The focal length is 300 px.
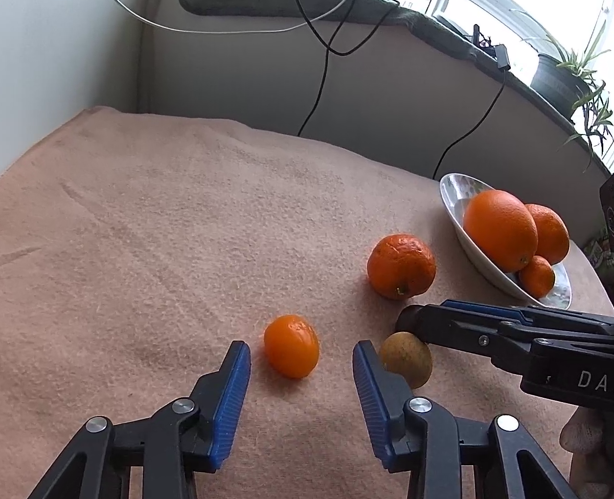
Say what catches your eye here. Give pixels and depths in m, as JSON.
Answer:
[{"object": "peach towel", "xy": [137, 249], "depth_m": 0.148}, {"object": "desk", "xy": [112, 249], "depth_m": 0.142}]

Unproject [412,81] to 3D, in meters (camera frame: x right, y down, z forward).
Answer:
(0.152, -0.246, 0.370)

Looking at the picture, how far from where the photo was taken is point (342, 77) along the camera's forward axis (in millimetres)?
368

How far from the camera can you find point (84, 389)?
8.9 centimetres

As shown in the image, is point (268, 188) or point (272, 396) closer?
point (272, 396)

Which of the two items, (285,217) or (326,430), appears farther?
(285,217)

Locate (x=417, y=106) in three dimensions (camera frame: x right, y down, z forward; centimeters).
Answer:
(16.6, -21.8, 39.6)

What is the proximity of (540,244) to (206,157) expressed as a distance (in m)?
0.303

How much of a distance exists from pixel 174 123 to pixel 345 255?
20.9 centimetres

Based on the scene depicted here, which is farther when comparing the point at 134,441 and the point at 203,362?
the point at 203,362

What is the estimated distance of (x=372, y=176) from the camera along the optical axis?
0.921 ft

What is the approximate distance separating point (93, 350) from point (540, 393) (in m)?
0.174

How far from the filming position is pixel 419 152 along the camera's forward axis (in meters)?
0.450

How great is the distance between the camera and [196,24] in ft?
0.996

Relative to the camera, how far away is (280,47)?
33.6 cm

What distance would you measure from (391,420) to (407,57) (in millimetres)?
437

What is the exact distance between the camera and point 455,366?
15.5 centimetres

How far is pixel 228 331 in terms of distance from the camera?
5.23 inches
